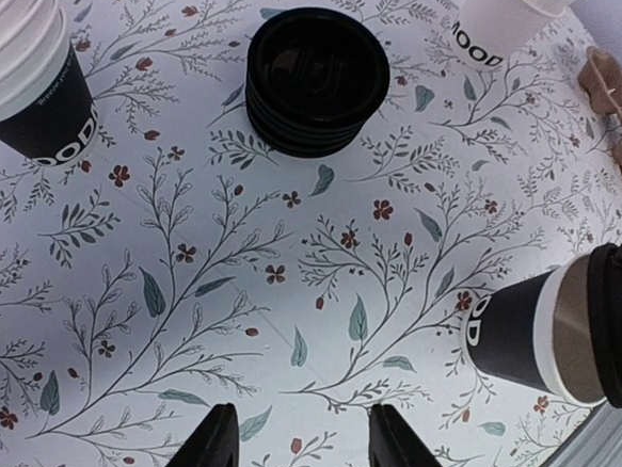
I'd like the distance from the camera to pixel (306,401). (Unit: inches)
8.9 inches

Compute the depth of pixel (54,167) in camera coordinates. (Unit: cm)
23.1 centimetres

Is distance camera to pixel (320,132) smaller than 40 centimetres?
yep

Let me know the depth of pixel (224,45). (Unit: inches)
11.1 inches

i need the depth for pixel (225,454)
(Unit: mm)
81 millimetres

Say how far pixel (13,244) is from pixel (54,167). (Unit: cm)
6.8 centimetres

